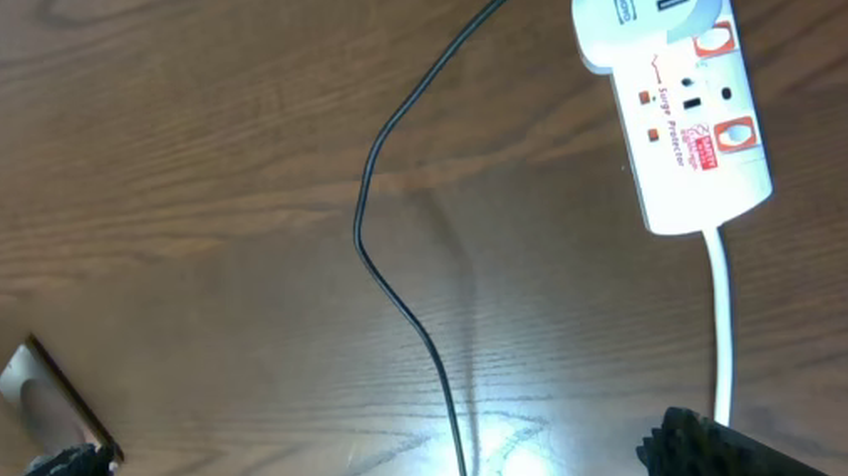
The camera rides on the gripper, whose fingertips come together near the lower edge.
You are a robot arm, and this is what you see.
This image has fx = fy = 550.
<question>depth of the white adapter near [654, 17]
Options: 27.7 centimetres | 10.1 centimetres | 16.7 centimetres | 6.1 centimetres</question>
<answer>27.7 centimetres</answer>
<question>To get the tool pointing straight at the white adapter, which way do I go and by how much?
Options: 14.9 centimetres to the right, 7.5 centimetres up | 14.9 centimetres to the left, 7.5 centimetres down | 14.9 centimetres to the right, 7.5 centimetres down | 14.9 centimetres to the left, 7.5 centimetres up</question>
<answer>14.9 centimetres to the right, 7.5 centimetres up</answer>
